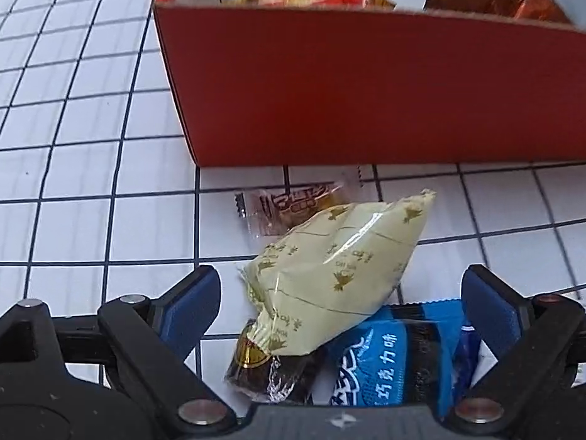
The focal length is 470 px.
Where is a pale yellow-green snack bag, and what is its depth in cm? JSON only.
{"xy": [341, 270], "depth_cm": 16.0}
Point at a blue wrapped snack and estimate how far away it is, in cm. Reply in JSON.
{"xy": [391, 364], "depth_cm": 16.0}
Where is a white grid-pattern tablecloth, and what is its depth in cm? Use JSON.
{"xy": [33, 94], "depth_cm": 27.3}
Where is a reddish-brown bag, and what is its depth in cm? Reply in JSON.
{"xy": [498, 2], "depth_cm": 27.6}
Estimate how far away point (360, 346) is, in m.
0.164
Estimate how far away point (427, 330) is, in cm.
17.4
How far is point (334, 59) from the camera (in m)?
0.185
